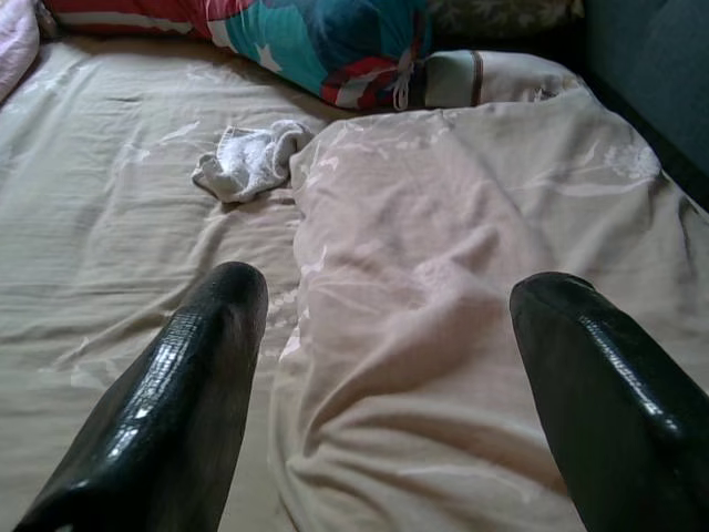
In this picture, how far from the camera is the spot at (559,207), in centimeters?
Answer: The depth is 39.3 centimeters.
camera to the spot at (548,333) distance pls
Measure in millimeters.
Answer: 87 millimeters, roughly.
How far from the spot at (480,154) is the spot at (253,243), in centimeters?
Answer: 27.7 centimeters or so.
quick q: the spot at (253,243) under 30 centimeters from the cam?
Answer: no
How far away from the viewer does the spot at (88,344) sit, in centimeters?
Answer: 43.1 centimeters from the camera.
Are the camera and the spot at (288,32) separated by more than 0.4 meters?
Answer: yes
